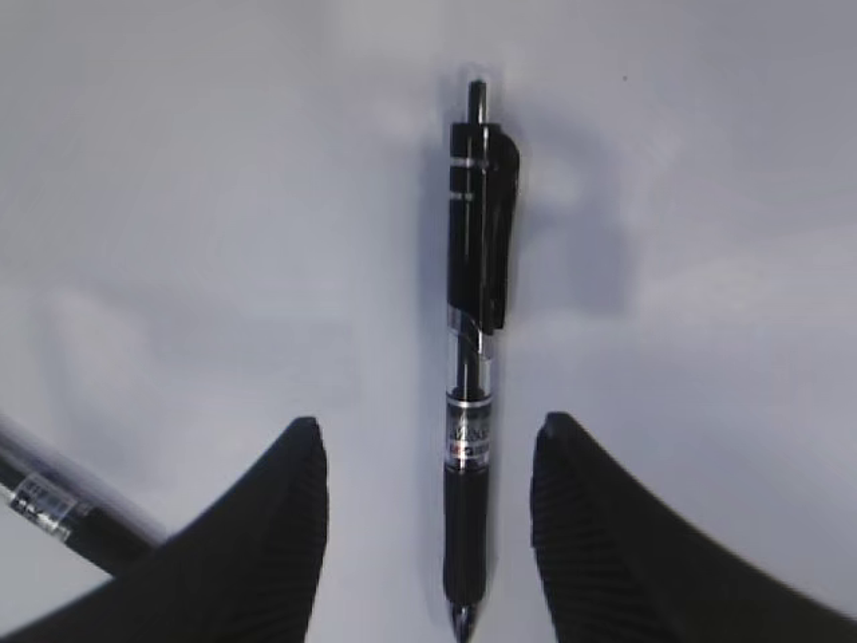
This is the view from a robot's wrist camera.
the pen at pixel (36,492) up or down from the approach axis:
Down.
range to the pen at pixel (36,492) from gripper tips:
12.9 cm.
